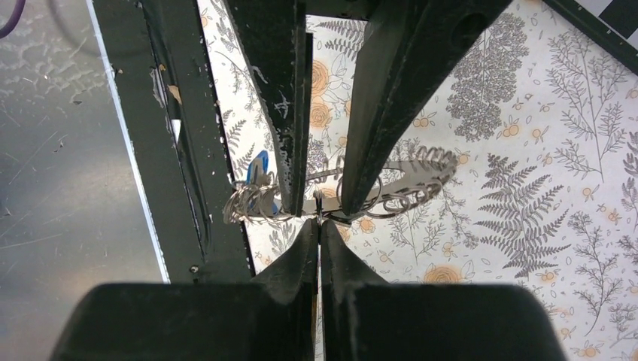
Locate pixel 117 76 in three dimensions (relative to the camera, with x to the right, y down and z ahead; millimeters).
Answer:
(-247, -130, 389)

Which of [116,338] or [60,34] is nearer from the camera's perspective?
[116,338]

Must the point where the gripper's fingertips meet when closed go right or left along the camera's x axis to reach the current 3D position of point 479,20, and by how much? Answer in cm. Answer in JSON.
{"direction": "right", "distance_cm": 3.7}

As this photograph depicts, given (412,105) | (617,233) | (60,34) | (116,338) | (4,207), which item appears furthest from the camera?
(4,207)

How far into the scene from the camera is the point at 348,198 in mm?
123

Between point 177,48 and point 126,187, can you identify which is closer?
point 177,48

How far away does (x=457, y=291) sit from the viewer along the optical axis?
0.033 m

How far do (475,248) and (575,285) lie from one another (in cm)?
12.6

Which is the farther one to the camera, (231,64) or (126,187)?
(126,187)

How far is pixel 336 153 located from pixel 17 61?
41.3 centimetres

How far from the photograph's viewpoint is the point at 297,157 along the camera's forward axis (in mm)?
106

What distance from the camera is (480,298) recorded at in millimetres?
32

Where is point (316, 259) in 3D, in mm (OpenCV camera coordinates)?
(-2, 22, 97)

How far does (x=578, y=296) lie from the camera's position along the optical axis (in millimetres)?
385

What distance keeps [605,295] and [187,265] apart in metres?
0.519

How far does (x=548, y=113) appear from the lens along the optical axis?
1.128ft

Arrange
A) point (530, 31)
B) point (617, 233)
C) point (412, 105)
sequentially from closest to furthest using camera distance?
point (412, 105) → point (530, 31) → point (617, 233)

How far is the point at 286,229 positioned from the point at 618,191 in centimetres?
37.9

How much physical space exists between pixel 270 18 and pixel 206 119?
0.342 metres

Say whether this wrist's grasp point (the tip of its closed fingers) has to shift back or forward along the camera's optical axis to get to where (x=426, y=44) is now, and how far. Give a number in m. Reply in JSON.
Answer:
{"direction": "back", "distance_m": 0.071}

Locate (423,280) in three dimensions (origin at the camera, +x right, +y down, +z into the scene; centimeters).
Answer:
(12.6, 12.0, 40.5)

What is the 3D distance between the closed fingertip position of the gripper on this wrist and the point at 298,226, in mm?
264

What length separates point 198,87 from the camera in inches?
15.08

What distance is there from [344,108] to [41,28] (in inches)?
14.89

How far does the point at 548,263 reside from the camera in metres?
0.381

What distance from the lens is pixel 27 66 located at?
0.401m

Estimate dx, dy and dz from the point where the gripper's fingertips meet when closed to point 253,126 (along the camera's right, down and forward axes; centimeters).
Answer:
(-8.0, -8.6, 23.6)
